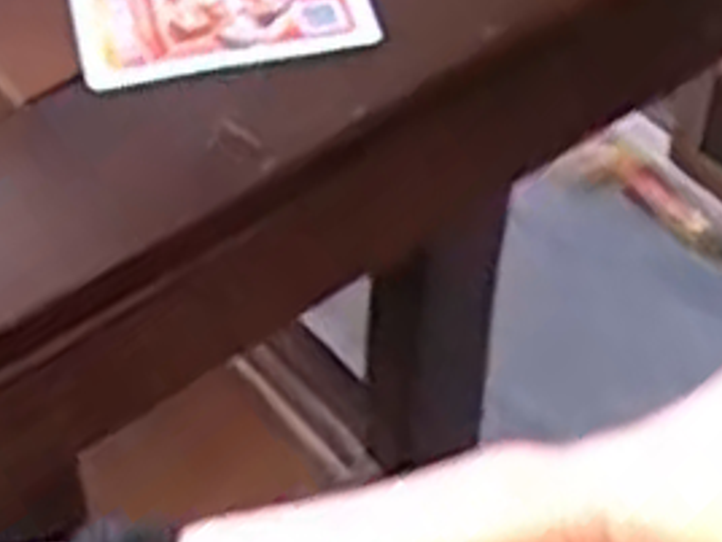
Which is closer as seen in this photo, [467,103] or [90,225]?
[90,225]

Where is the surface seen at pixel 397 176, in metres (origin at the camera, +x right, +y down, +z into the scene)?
(0.011, -0.029, 0.505)

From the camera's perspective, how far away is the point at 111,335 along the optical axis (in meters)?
0.45

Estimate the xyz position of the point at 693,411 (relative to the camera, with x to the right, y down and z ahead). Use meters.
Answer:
(0.062, 0.026, 0.313)

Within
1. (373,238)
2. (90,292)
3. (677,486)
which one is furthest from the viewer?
(373,238)

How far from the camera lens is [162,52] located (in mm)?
483

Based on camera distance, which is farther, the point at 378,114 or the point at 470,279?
the point at 470,279

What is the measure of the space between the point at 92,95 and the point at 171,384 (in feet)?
0.30

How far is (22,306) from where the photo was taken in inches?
16.57

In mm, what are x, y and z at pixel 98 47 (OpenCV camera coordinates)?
(-79, -67, 486)

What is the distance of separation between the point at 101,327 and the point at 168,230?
35mm

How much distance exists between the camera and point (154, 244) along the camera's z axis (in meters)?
0.44

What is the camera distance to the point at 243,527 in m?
0.32

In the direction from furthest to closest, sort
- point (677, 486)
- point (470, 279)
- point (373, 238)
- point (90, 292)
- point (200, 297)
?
point (470, 279) > point (373, 238) > point (200, 297) > point (90, 292) > point (677, 486)

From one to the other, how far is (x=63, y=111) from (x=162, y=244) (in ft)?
0.19

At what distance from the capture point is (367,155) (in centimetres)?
48.0

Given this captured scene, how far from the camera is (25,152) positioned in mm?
454

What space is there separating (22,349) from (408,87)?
5.32 inches

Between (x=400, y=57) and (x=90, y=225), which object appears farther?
(x=400, y=57)

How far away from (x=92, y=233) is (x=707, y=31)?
259 mm

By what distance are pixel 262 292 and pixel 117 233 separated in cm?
7.7

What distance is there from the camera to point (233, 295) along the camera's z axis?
0.49m

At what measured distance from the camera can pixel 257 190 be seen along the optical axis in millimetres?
452
